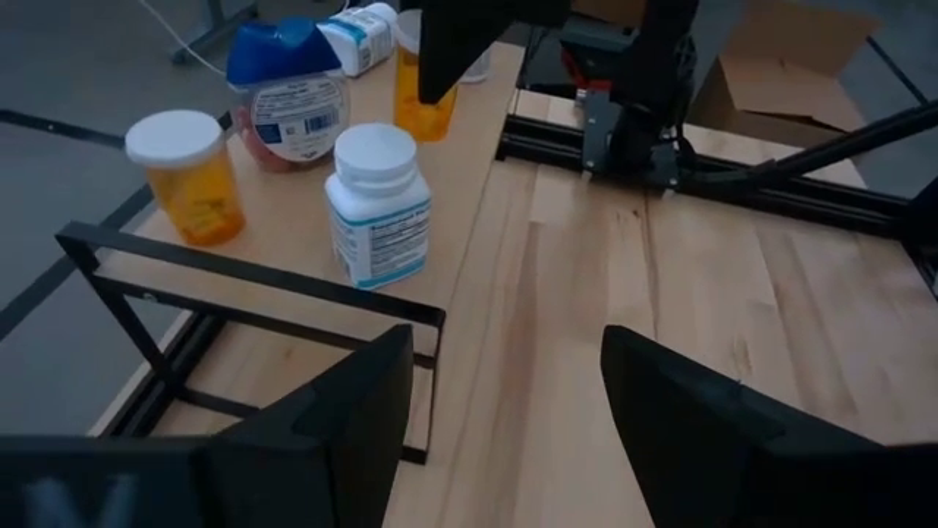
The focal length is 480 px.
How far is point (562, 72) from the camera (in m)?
2.225
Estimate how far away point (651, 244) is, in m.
0.550
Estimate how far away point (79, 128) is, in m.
1.890
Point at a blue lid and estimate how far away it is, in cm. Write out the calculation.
Pixel: (285, 50)
Edge pixels: (229, 56), (325, 40)
Span in pixels = √((325 − 229)² + (56 − 40)²) = 97 px
Actual span ≈ 5.6 cm
Depth = focal length × actual span / span in pixels = 480 × 5.6 / 97 = 27.7 cm
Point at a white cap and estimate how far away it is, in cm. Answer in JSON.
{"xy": [173, 138], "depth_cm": 24.1}
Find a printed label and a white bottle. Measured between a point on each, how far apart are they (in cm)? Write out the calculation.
Printed label: at (298, 109), depth ≈ 30.5 cm
White bottle: at (375, 185), depth ≈ 22.4 cm
Offset in the image plane ≈ 9.2 cm
Depth offset = 30.5 − 22.4 = 8.1 cm
Total distance = √(offset in the image plane² + depth offset²) = √(9.2² + 8.1²) = 12.3 cm
